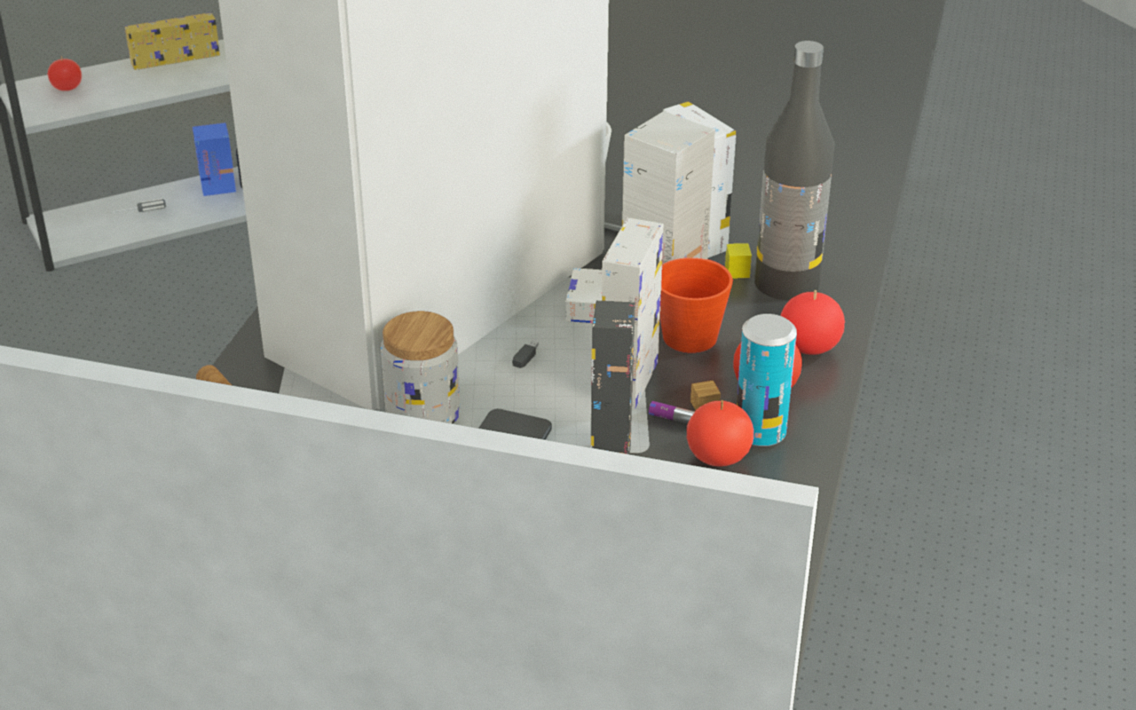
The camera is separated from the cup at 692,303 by 1.77 m.
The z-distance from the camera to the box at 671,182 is 1.81 m.
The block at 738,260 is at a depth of 1.93 m.
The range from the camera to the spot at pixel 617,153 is 2.19 m.
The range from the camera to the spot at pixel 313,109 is 1.56 m.
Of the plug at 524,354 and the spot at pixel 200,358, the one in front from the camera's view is the plug at 524,354.
